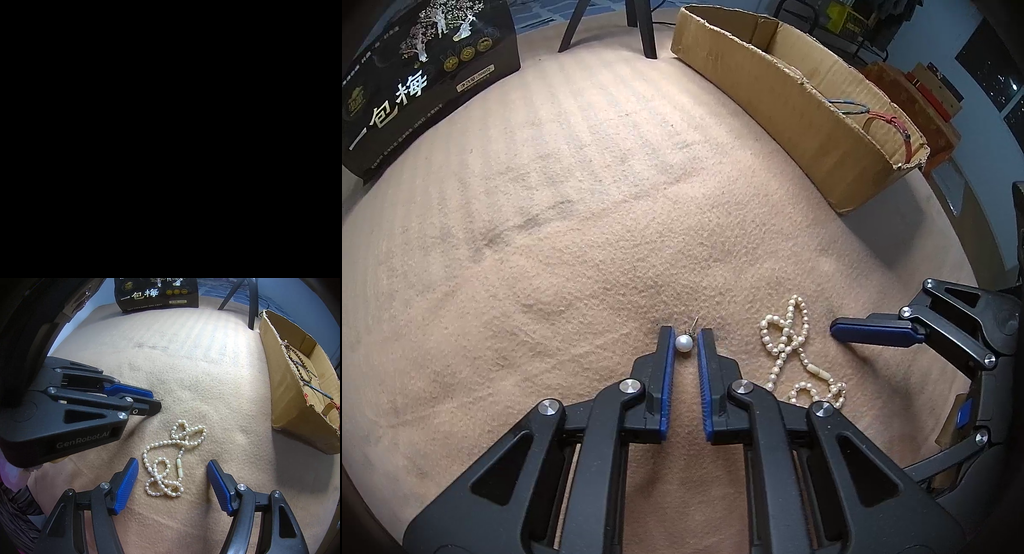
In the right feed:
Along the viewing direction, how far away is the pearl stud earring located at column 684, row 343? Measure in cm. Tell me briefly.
Estimated at 11.9cm.
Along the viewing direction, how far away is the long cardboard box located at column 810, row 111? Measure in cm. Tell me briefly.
Estimated at 13.5cm.
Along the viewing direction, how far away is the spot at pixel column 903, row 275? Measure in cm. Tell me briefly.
Estimated at 16.9cm.
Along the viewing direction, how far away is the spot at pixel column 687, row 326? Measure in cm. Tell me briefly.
Estimated at 12.5cm.
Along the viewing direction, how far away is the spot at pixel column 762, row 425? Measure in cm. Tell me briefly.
Estimated at 6.1cm.
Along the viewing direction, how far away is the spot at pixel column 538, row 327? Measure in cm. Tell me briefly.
Estimated at 11.2cm.
